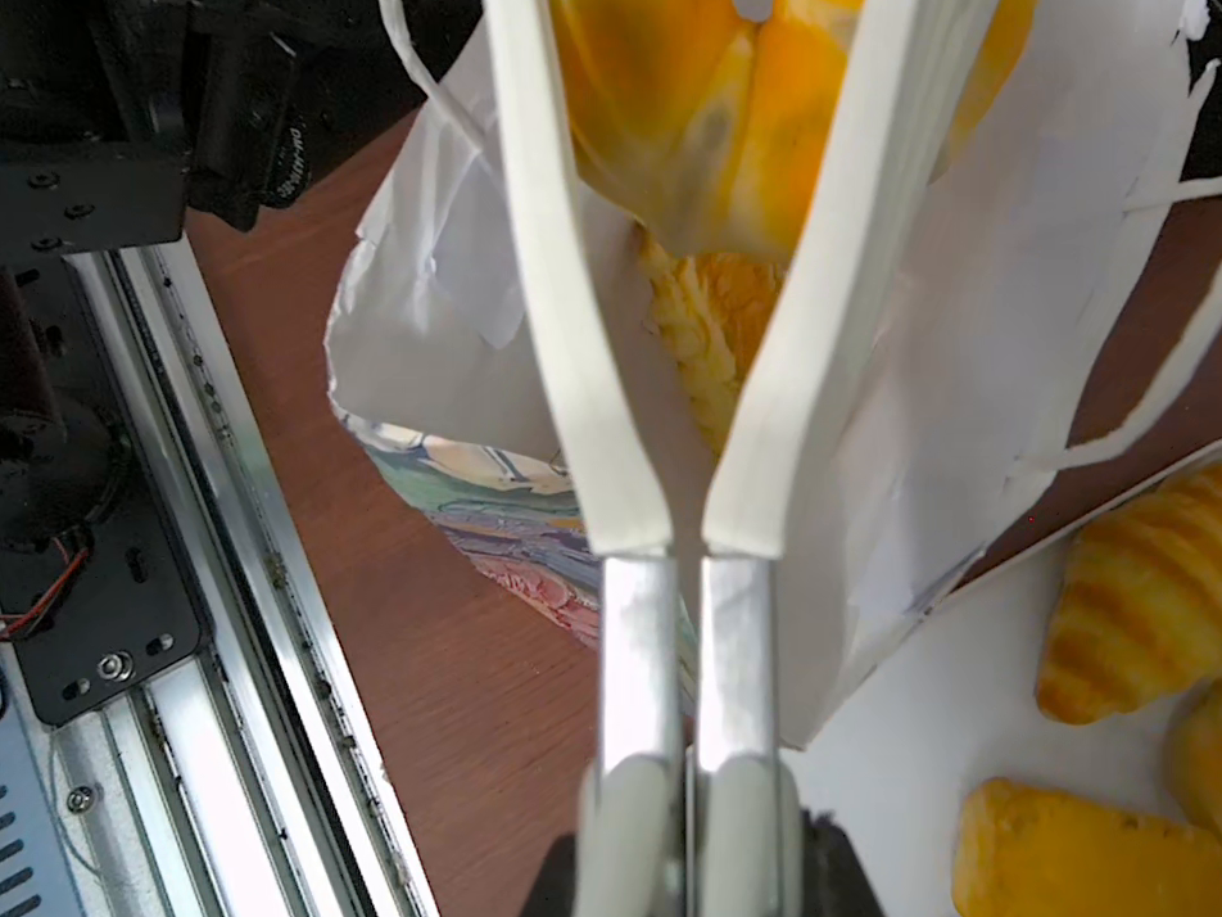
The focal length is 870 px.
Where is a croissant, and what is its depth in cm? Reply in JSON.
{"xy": [1145, 623], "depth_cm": 38.4}
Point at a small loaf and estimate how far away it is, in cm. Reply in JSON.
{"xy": [1101, 885], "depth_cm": 34.8}
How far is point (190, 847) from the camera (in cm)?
35.9
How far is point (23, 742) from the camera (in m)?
0.358
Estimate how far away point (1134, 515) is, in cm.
41.1
